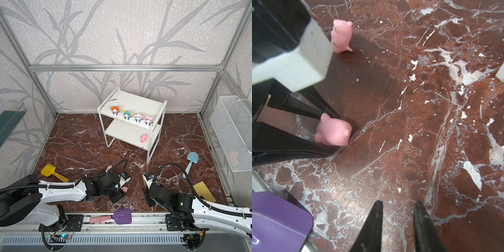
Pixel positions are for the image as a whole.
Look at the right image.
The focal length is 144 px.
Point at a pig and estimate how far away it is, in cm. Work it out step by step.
Position in the image: (333, 132)
Edge pixels: (317, 126), (349, 137)
Size in pixels = sqrt((349 - 317)**2 + (137 - 126)**2) = 34 px
True size ~ 4.0 cm
Distance = focal length * true size / size in pixels = 144 * 4.0 / 34 = 16.9 cm
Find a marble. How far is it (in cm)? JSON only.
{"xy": [485, 128], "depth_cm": 16.2}
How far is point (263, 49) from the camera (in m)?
0.066
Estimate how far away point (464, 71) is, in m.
0.191
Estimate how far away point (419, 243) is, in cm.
7.2
